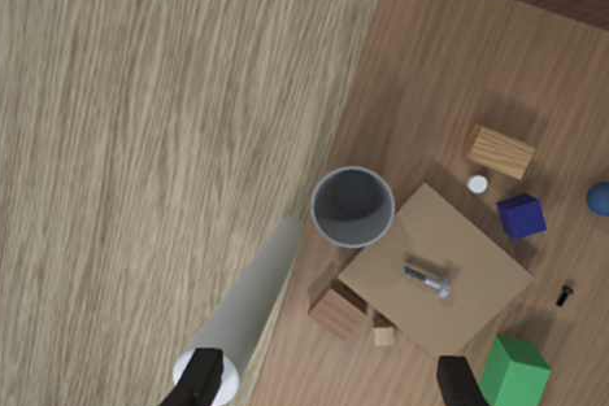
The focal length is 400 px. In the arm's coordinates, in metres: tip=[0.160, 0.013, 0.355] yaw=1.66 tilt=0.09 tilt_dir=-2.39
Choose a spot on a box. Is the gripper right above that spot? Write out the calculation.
Box: at (435, 254)
Going straight down, the gripper lands at: (351, 192)
Error right in the picture ~ 0.102 m
Error up in the picture ~ -0.066 m
Picture right, in the arm's axes = (cos(yaw), sin(yaw)) = (cos(1.66), sin(1.66)) = (-0.089, 0.996)
Picture up, in the arm's axes = (-sin(yaw), cos(yaw)) = (-0.996, -0.089)
Move = error right * picture right + error up * picture up = 0.102 * (-0.089, 0.996) + (-0.066) * (-0.996, -0.089) = (0.057, 0.107) m
New position = tip + move = (0.160, 0.013) + (0.057, 0.107) = (0.217, 0.120) m
Length of the move = sqrt(0.057**2 + 0.107**2) = 0.121 m
Lined up (within 0.02 m)? 0.121 >= 0.02, so no
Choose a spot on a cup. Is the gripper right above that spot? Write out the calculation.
Cup: at (352, 206)
Going straight down, the gripper lands at: (351, 192)
Error right in the picture ~ 0.002 m
Error up in the picture ~ -0.018 m
Picture right, in the arm's axes = (cos(yaw), sin(yaw)) = (cos(1.66), sin(1.66)) = (-0.089, 0.996)
Picture up, in the arm's axes = (-sin(yaw), cos(yaw)) = (-0.996, -0.089)
Move = error right * picture right + error up * picture up = 0.002 * (-0.089, 0.996) + (-0.018) * (-0.996, -0.089) = (0.018, 0.004) m
New position = tip + move = (0.160, 0.013) + (0.018, 0.004) = (0.178, 0.017) m
Length of the move = sqrt(0.018**2 + 0.004**2) = 0.018 m
Lined up (within 0.02 m)? 0.018 < 0.02, so yes
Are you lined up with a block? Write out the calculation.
Block: at (338, 310)
Going straight down, the gripper lands at: (351, 192)
Error right in the picture ~ -0.010 m
Error up in the picture ~ -0.145 m
Picture right, in the arm's axes = (cos(yaw), sin(yaw)) = (cos(1.66), sin(1.66)) = (-0.089, 0.996)
Picture up, in the arm's axes = (-sin(yaw), cos(yaw)) = (-0.996, -0.089)
Move = error right * picture right + error up * picture up = -0.010 * (-0.089, 0.996) + (-0.145) * (-0.996, -0.089) = (0.145, 0.003) m
New position = tip + move = (0.160, 0.013) + (0.145, 0.003) = (0.305, 0.016) m
Length of the move = sqrt(0.145**2 + 0.003**2) = 0.145 m
Lined up (within 0.02 m)? 0.145 >= 0.02, so no
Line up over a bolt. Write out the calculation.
Bolt: at (426, 279)
Going straight down, the gripper lands at: (351, 192)
Error right in the picture ~ 0.090 m
Error up in the picture ~ -0.090 m
Picture right, in the arm's axes = (cos(yaw), sin(yaw)) = (cos(1.66), sin(1.66)) = (-0.089, 0.996)
Picture up, in the arm's axes = (-sin(yaw), cos(yaw)) = (-0.996, -0.089)
Move = error right * picture right + error up * picture up = 0.090 * (-0.089, 0.996) + (-0.090) * (-0.996, -0.089) = (0.082, 0.098) m
New position = tip + move = (0.160, 0.013) + (0.082, 0.098) = (0.242, 0.111) m
Length of the move = sqrt(0.082**2 + 0.098**2) = 0.128 m
Lined up to begin with (within 0.02 m)? 0.128 >= 0.02, so no
